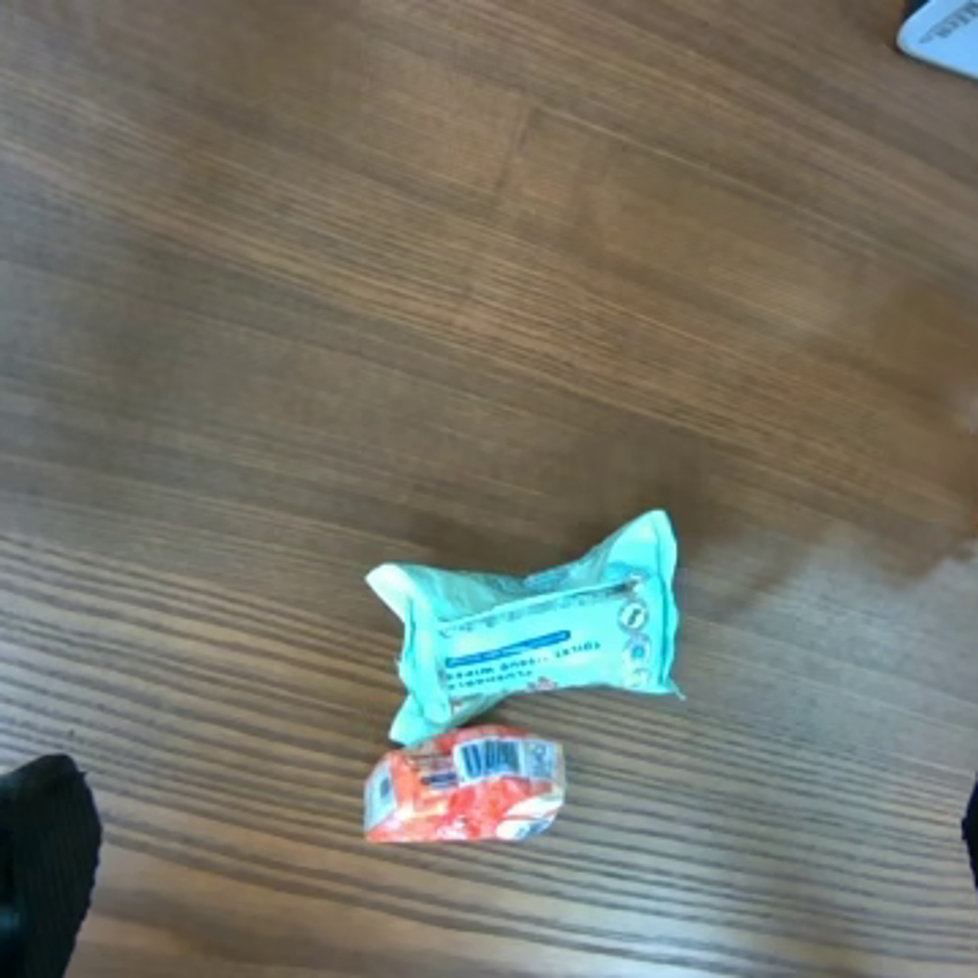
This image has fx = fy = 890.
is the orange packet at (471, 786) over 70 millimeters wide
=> nope
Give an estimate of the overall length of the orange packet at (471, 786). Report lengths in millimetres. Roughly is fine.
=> 74 millimeters
